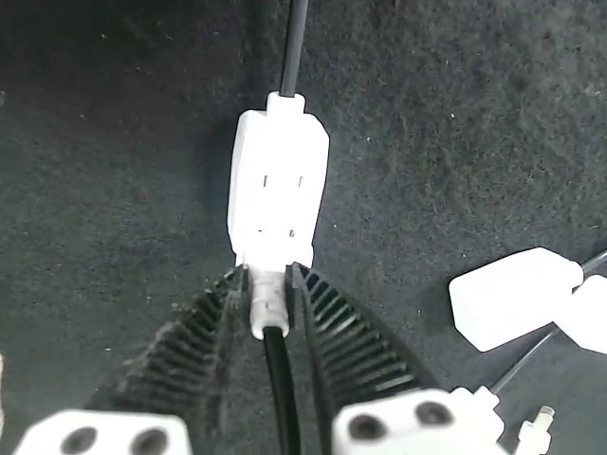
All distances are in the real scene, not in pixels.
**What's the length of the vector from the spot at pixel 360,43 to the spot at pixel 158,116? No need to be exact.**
about 0.07 m

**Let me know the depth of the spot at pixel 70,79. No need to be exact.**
about 0.14 m

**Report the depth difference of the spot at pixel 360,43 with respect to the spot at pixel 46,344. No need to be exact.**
about -0.03 m

